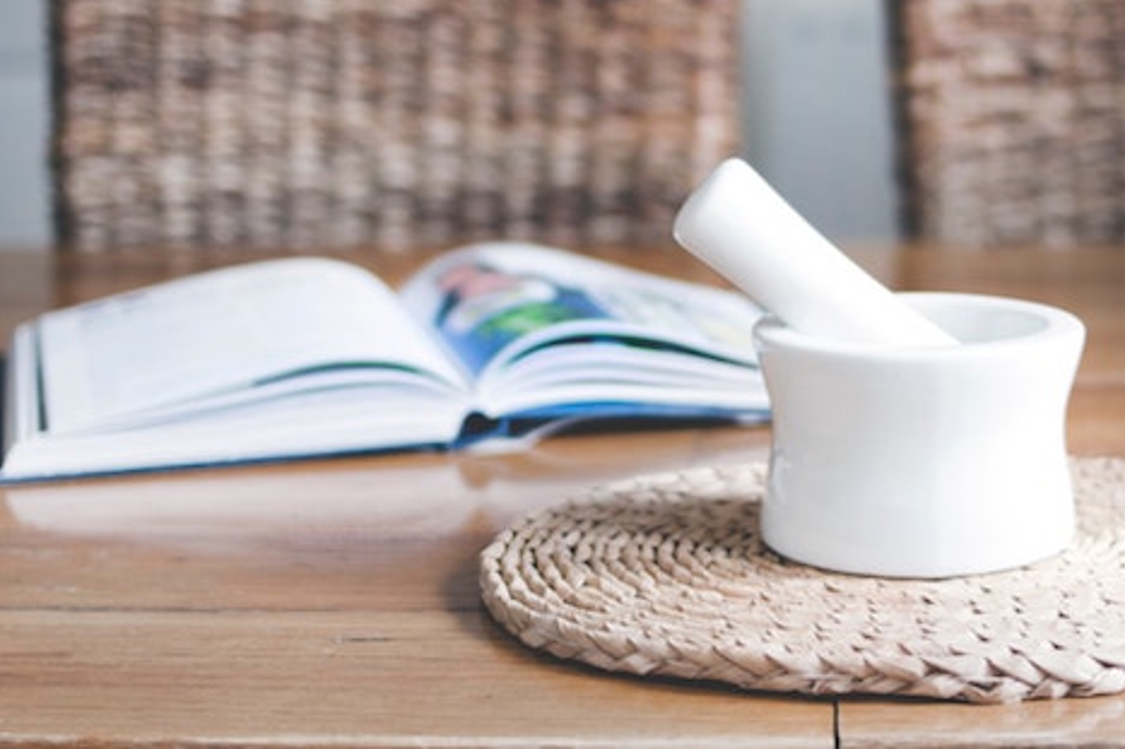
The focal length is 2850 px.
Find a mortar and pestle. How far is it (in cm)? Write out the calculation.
Location: (892, 400)
Opposite edges: (694, 193), (1041, 555)
Size in pixels = sqrt((1041 - 694)^2 + (555 - 193)^2) = 501 px
True size: about 19.5 cm
Depth = focal length * true size / size in pixels = 2850 * 19.5 / 501 = 110.9 cm
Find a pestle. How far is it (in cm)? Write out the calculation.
Location: (791, 263)
Opposite edges: (690, 196), (957, 343)
Size in pixels = sqrt((957 - 690)^2 + (343 - 196)^2) = 305 px
True size: about 12.2 cm
Depth = focal length * true size / size in pixels = 2850 * 12.2 / 305 = 114.0 cm
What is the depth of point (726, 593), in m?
1.07
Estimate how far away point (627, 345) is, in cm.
144.4
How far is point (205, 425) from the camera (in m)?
1.35
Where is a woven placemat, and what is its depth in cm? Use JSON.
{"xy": [858, 627], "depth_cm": 103.4}
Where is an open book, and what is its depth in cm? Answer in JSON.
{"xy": [364, 360], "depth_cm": 137.8}
